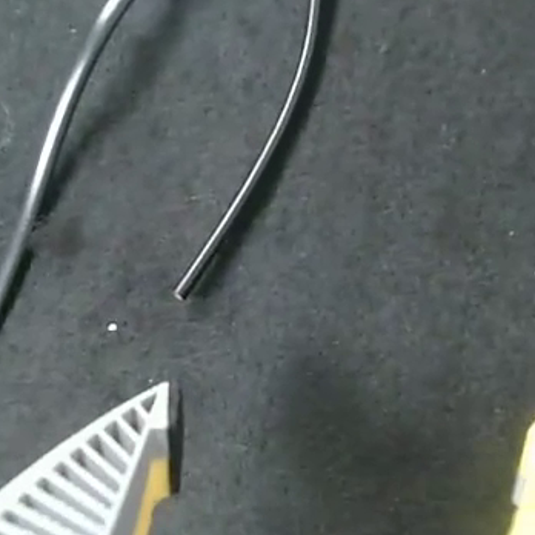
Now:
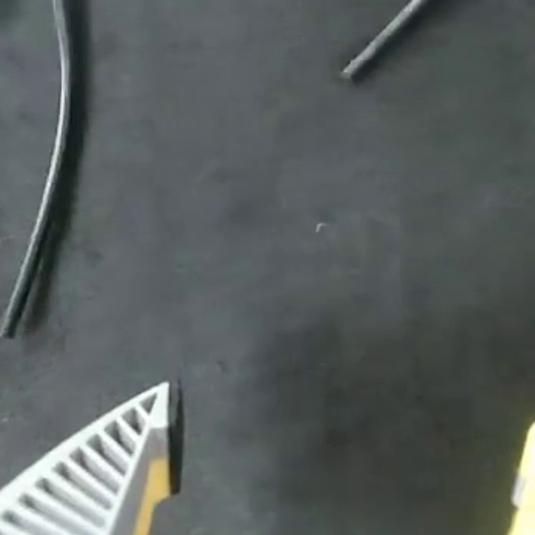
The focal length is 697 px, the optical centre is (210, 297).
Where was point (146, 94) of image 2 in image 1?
[380, 96]
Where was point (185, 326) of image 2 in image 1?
[363, 336]
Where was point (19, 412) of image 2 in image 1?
[165, 376]
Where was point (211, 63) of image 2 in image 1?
[456, 82]
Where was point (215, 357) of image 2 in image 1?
[389, 375]
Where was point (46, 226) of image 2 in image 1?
[242, 200]
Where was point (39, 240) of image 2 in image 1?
[231, 211]
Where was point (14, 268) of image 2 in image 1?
[197, 232]
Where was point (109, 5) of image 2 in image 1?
[363, 0]
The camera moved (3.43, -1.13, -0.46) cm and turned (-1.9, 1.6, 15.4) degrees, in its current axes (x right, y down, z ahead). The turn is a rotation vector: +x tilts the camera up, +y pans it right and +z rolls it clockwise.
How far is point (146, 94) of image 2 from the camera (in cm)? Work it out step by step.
Match in image 1: (380, 96)
Lens distortion: small
Corrected for the turn = (380, 96) rotated by (1.9, -1.6, -15.4) degrees = (299, 36)
Disparity in x = 299 - 146 = 153 px
Pixels from centre = 299 - 210 = 89 px
Depth = (focal length * move right - pixels from centre * move ahead) / disparity = (697 * 3.43 - 89 * (-0.46)) / 153 = (2390.71 - (-40.94)) / 153 = 2431.65 / 153 = 15.9 cm
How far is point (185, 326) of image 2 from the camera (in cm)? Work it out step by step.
Match in image 1: (363, 336)
Lens distortion: small
Corrected for the turn = (363, 336) rotated by (1.9, -1.6, -15.4) degrees = (345, 274)
Disparity in x = 345 - 185 = 160 px
Pixels from centre = 345 - 210 = 135 px
Depth = (focal length * move right - pixels from centre * move ahead) / disparity = (697 * 3.43 - 135 * (-0.46)) / 160 = (2390.71 - (-62.1)) / 160 = 2452.81 / 160 = 15.3 cm
